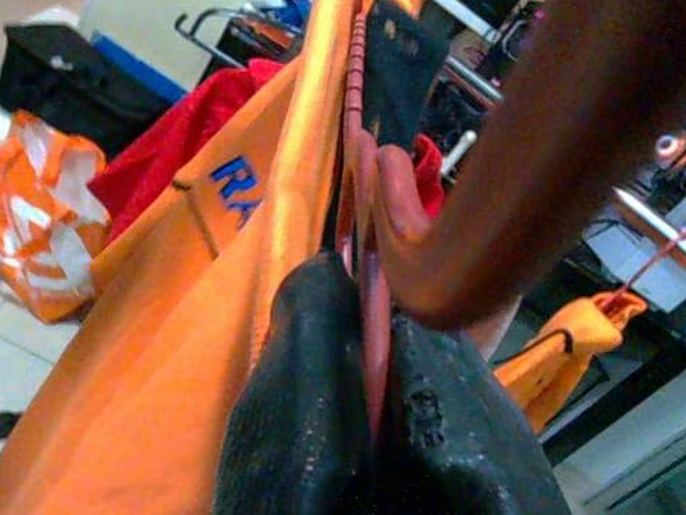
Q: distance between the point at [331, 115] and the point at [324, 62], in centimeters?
1.7 centimeters
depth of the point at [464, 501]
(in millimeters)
56 millimeters
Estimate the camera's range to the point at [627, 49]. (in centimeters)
4.1 centimeters
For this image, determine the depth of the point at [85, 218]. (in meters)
0.948 meters
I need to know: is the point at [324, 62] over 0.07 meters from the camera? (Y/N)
Y
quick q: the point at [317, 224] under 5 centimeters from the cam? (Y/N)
N
